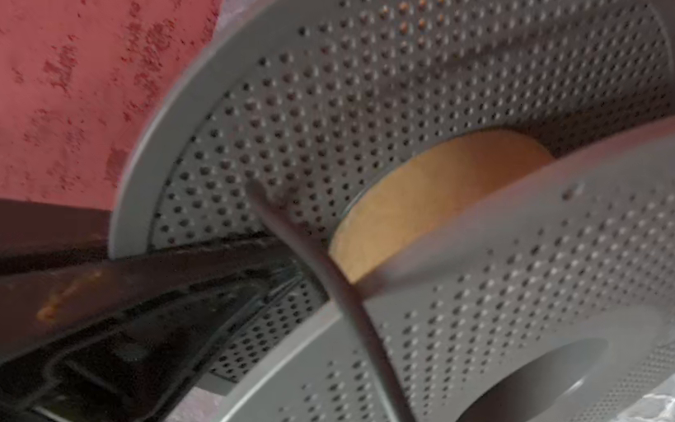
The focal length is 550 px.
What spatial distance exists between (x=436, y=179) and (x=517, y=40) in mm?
38

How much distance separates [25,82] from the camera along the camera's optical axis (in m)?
0.670

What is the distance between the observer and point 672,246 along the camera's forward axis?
0.116m

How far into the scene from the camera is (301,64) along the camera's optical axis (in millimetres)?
131

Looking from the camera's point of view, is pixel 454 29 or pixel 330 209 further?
pixel 330 209

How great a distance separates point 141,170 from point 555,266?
0.093 m

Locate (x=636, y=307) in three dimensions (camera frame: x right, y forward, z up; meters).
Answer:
(0.076, 0.128, -0.022)

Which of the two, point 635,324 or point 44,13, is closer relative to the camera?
point 635,324

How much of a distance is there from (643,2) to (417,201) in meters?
0.079

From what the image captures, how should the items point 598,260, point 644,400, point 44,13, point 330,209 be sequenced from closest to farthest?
point 598,260 < point 330,209 < point 644,400 < point 44,13

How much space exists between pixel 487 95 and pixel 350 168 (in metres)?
0.040

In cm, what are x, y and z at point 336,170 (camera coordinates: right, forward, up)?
(0.1, 14.8, 0.9)

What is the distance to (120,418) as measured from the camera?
0.546ft

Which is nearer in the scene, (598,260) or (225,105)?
(598,260)

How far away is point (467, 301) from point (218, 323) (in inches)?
3.18

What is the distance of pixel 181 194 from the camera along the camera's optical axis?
14.5 centimetres

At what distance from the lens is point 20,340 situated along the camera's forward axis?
13.9 centimetres

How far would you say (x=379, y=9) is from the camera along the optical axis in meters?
0.128

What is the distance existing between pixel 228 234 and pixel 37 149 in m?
0.597

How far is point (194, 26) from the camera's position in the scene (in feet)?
2.426

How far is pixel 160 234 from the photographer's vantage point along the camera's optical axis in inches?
5.99

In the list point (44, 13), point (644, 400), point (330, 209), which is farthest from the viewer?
point (44, 13)

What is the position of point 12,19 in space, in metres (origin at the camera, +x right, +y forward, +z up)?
(-0.294, 0.655, 0.164)
